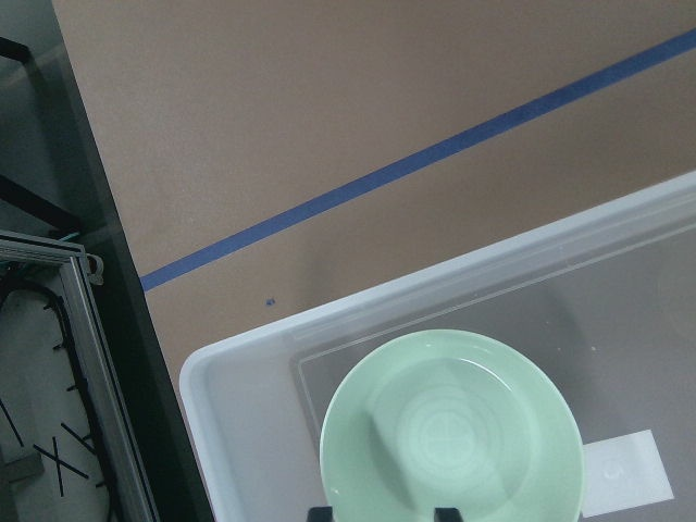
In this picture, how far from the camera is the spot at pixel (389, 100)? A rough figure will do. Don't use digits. three hundred five millimetres
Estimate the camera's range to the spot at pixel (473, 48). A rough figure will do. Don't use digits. two hundred ninety-seven millimetres
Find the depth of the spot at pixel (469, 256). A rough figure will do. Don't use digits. one hundred eighty-six millimetres
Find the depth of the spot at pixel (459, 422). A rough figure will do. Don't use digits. two hundred fifty-six millimetres
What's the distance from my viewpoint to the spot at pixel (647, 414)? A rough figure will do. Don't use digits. two hundred fifty-eight millimetres
